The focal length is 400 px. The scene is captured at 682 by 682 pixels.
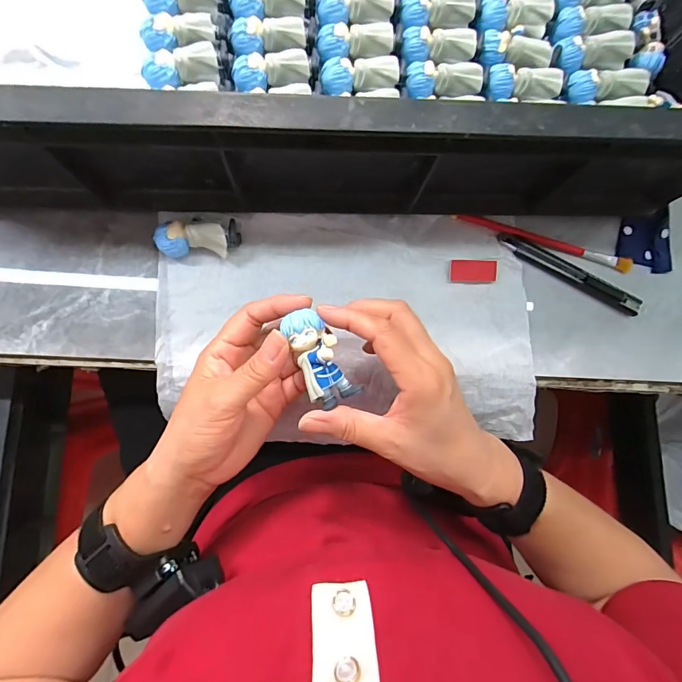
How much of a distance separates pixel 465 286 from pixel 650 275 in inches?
6.19

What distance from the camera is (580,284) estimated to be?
0.331 metres

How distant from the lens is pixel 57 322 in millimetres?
299

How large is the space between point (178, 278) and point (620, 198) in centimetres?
36.0

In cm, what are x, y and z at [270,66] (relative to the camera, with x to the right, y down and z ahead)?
(-5.0, -19.3, 27.9)

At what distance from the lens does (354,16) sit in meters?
0.296

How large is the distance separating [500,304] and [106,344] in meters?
0.311

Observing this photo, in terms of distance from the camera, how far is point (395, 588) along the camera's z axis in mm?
213

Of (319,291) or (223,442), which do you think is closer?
(223,442)

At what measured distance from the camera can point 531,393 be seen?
31.4 centimetres

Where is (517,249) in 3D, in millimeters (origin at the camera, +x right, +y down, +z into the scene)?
(147, -76, 332)

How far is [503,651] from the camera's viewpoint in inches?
6.98

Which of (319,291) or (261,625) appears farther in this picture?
(319,291)

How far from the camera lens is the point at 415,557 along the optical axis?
240 mm

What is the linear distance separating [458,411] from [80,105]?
26.2cm

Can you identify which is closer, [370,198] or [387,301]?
[387,301]

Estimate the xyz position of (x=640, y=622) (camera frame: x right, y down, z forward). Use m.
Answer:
(0.173, 0.163, 0.230)

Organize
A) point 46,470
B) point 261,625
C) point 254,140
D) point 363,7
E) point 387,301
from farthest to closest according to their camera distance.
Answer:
point 46,470 → point 363,7 → point 387,301 → point 254,140 → point 261,625

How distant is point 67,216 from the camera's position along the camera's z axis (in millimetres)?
306

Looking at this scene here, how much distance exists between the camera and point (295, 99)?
21.2cm

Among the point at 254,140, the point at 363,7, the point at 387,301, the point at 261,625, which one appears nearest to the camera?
the point at 261,625

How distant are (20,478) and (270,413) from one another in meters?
0.395

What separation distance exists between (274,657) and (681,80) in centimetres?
45.7
